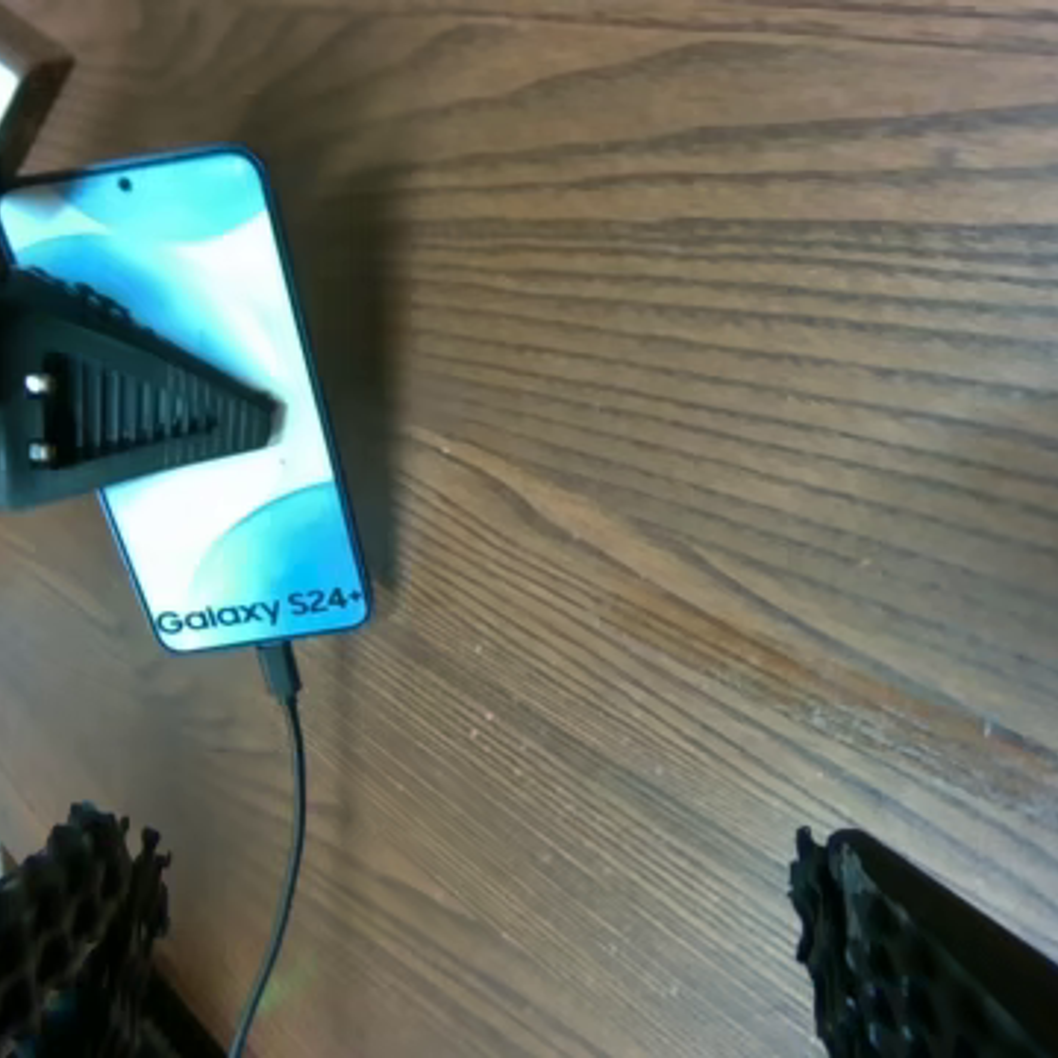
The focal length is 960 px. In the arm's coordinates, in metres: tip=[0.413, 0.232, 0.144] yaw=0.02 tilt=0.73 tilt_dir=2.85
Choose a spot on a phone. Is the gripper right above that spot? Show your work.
Phone: at (157, 230)
Going straight down, the gripper lands at: (950, 570)
Error right in the image ~ -0.192 m
Error up in the image ~ 0.076 m
Image right, in the arm's axes = (cos(yaw), sin(yaw)) = (cos(0.02), sin(0.02)) = (1.000, 0.020)
Image up, in the arm's axes = (-sin(yaw), cos(yaw)) = (-0.020, 1.000)
Move = error right * image right + error up * image up = -0.192 * (1.000, 0.020) + 0.076 * (-0.020, 1.000) = (-0.194, 0.072) m
Target = tip + move = (0.413, 0.232) + (-0.194, 0.072) = (0.219, 0.304) m
Length of the move = sqrt((-0.194)**2 + 0.072**2) = 0.207 m
Lined up (within 0.02 m)? 0.207 >= 0.02, so no
